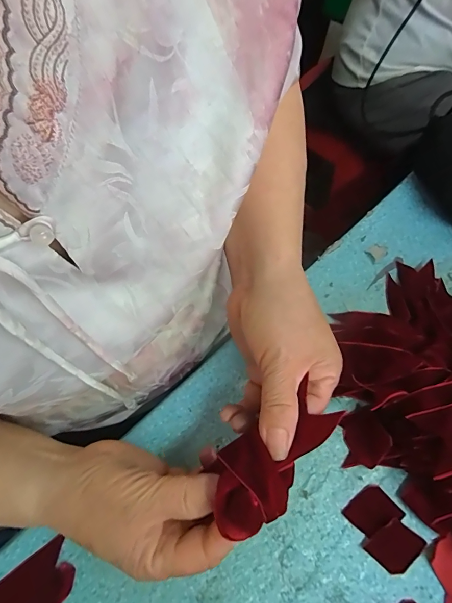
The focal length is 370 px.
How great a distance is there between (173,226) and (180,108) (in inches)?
2.28

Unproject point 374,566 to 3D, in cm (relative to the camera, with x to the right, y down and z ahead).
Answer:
(10.9, 19.3, 27.1)

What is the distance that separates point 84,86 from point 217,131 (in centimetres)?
6.9

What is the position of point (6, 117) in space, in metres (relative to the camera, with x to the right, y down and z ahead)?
(-0.080, -0.067, 0.135)

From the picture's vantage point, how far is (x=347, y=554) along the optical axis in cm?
27.4

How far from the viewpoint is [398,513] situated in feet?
0.93

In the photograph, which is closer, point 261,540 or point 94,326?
point 94,326

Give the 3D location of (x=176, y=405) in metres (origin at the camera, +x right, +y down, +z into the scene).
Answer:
(-0.043, 0.089, 0.318)

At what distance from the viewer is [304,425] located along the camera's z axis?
0.762 feet

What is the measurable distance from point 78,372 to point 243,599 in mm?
198

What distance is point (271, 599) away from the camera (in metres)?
0.26

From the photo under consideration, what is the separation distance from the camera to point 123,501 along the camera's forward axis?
215 mm

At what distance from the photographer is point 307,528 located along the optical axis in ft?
0.92

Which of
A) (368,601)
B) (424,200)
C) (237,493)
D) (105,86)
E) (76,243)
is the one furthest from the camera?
(424,200)

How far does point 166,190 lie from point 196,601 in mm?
278

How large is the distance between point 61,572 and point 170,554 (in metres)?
0.11

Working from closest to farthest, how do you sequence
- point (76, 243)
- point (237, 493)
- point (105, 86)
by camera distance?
1. point (105, 86)
2. point (76, 243)
3. point (237, 493)

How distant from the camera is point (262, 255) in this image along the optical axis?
0.832ft

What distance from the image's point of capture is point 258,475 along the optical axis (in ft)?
0.69

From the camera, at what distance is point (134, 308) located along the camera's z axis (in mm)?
226

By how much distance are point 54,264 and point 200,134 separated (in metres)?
0.10

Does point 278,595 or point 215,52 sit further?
point 278,595

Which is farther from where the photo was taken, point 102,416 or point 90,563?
point 102,416
